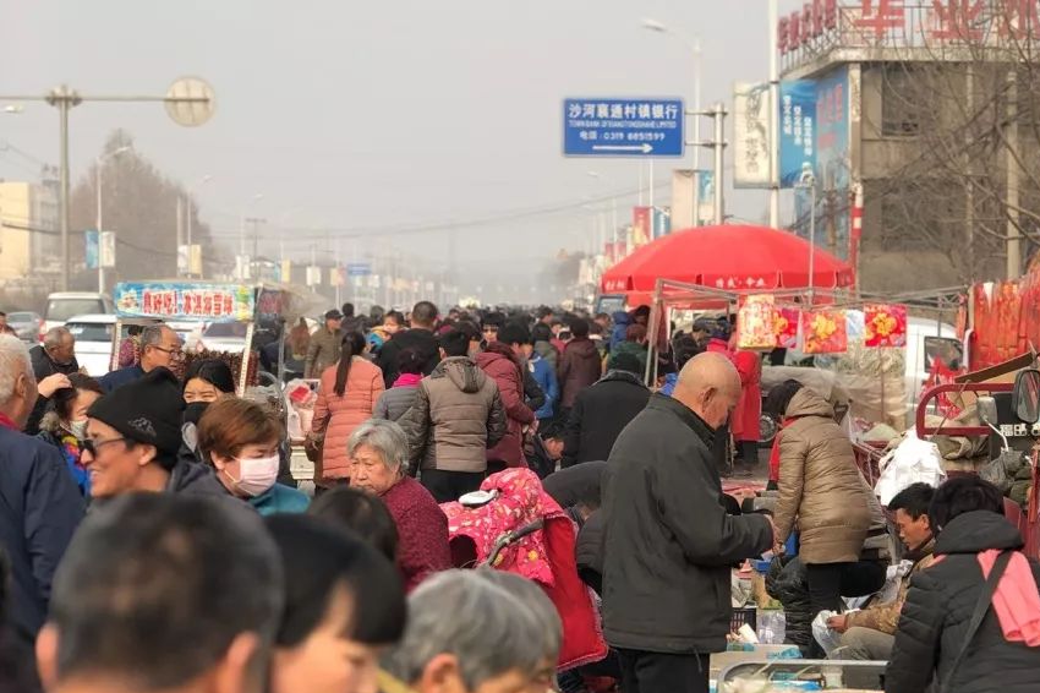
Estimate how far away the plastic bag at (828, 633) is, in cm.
1011.7
